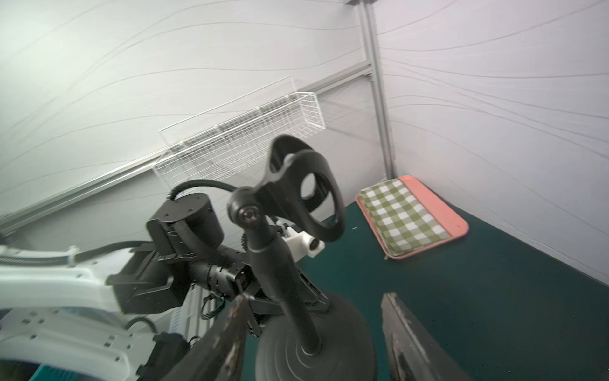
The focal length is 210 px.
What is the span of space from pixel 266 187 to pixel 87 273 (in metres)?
0.307

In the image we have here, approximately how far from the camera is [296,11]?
1.811ft

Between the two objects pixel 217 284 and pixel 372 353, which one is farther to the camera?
pixel 217 284

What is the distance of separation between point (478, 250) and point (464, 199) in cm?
13.7

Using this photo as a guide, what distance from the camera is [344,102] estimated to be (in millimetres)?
686

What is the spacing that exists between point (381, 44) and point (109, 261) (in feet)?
2.448

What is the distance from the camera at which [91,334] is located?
1.099 feet

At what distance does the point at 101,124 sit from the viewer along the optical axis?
502mm

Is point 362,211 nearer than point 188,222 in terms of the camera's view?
No

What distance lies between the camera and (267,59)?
0.570 metres

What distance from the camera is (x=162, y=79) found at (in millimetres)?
512

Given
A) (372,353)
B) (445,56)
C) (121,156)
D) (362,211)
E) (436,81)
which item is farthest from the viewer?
(362,211)

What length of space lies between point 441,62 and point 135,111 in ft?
2.356

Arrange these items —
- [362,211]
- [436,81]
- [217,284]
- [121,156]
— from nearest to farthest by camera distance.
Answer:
[217,284] → [436,81] → [121,156] → [362,211]

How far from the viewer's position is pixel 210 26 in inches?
19.89

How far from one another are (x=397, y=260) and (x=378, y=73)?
518 mm

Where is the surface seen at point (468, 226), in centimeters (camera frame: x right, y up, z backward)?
(42.1, -8.6, -53.8)

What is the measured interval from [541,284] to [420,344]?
56.2cm

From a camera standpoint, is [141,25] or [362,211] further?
[362,211]

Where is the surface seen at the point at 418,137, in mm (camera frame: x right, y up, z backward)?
(344, 148, -632)

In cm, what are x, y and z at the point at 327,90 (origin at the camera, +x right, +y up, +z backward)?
(7.0, 28.2, -64.0)

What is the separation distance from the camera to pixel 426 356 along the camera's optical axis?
0.057 m

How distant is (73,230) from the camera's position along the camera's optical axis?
1.834 feet
